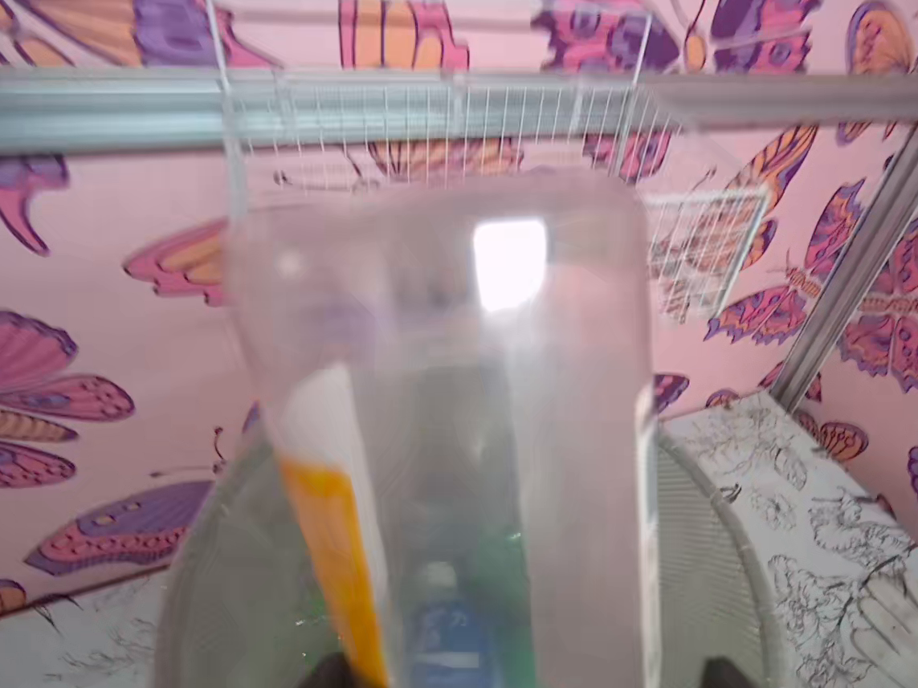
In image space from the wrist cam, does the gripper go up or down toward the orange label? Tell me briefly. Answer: Up, in the image.
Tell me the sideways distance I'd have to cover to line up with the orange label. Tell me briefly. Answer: Estimate: 29 millimetres to the left.
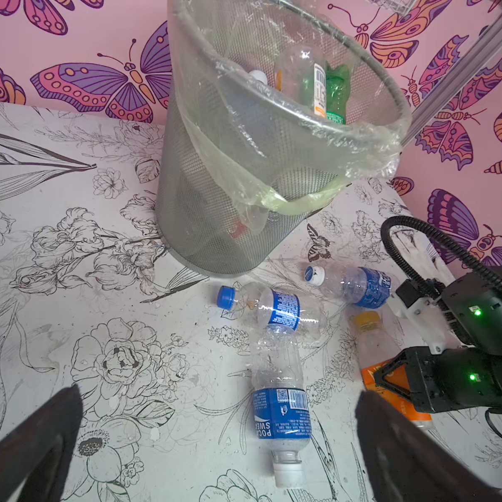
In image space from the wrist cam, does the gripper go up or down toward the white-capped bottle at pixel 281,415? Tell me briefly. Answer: Down, in the image.
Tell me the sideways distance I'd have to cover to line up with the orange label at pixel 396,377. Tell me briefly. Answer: Estimate: 247 millimetres to the right.
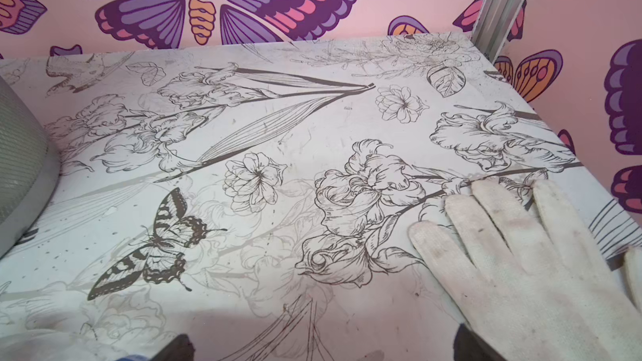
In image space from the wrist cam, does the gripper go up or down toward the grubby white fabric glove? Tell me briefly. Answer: Down, in the image.
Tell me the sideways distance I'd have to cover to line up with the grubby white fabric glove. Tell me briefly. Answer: Estimate: 164 millimetres to the right.
